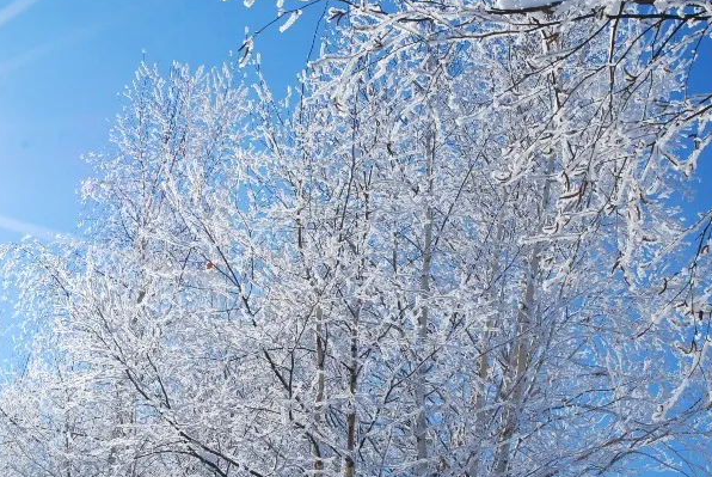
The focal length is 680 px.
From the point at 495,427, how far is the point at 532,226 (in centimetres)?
136

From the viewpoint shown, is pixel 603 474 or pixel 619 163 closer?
pixel 619 163

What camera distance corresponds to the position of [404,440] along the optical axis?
3.97 metres

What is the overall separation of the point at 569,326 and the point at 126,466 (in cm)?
268

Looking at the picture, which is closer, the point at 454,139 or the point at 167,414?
the point at 167,414

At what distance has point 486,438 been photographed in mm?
3605

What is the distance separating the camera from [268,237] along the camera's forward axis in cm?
396

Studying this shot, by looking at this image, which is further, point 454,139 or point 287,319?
point 454,139

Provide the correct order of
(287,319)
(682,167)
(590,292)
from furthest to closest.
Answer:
1. (590,292)
2. (287,319)
3. (682,167)

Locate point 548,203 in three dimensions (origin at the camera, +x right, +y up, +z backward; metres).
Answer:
(1.33, 0.24, -4.77)

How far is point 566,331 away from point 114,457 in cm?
289

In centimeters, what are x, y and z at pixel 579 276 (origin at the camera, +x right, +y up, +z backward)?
(134, -23, -415)

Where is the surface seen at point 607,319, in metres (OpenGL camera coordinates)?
(1.59, -0.51, -4.40)

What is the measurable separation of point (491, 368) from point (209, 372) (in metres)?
1.78

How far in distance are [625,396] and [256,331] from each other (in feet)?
7.11

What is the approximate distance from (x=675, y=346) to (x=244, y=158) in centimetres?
250

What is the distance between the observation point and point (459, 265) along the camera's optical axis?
4.44 metres

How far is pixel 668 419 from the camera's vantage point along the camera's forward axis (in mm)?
3982

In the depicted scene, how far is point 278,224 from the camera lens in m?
3.81

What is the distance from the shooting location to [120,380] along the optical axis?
3.65m

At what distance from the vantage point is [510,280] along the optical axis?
4.41 meters

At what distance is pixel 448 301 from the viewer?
3.53 metres

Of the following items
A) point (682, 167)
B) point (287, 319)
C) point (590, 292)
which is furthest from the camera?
point (590, 292)
